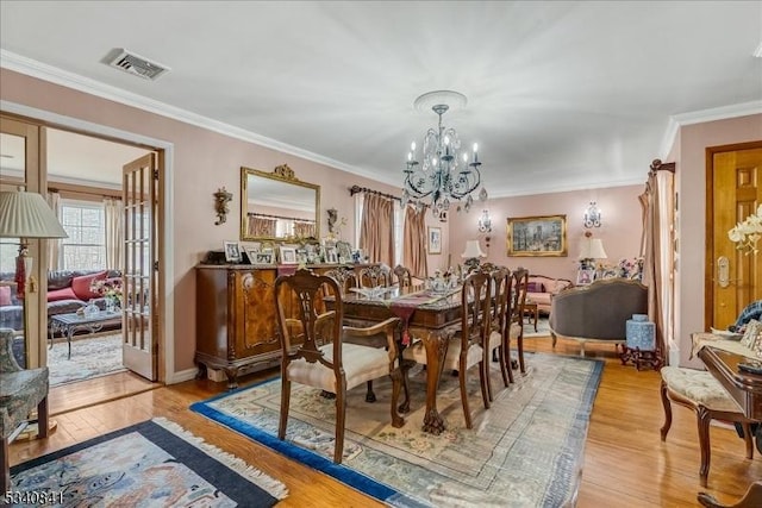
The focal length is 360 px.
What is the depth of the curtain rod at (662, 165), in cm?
379.3
